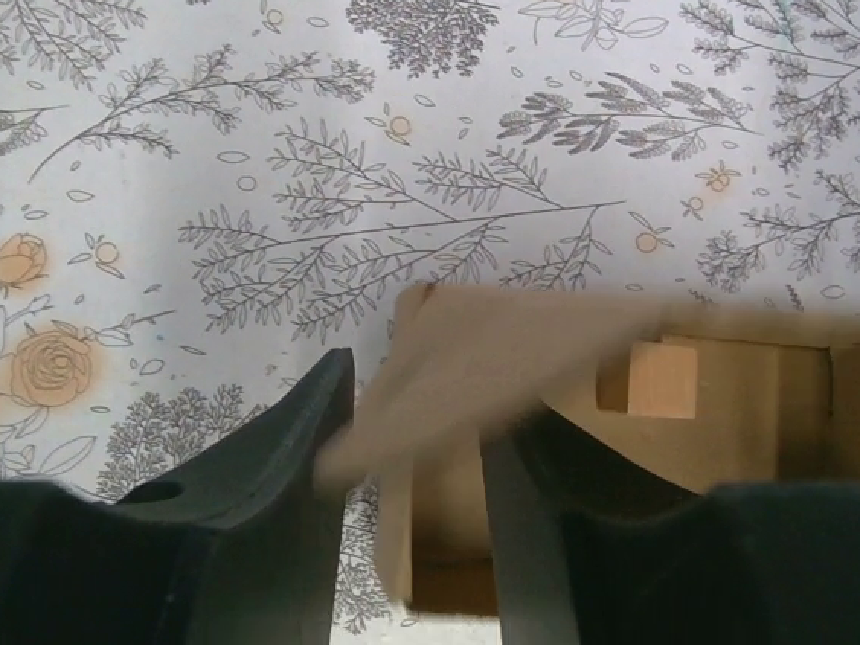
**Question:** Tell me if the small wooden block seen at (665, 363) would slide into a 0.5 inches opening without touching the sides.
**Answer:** no

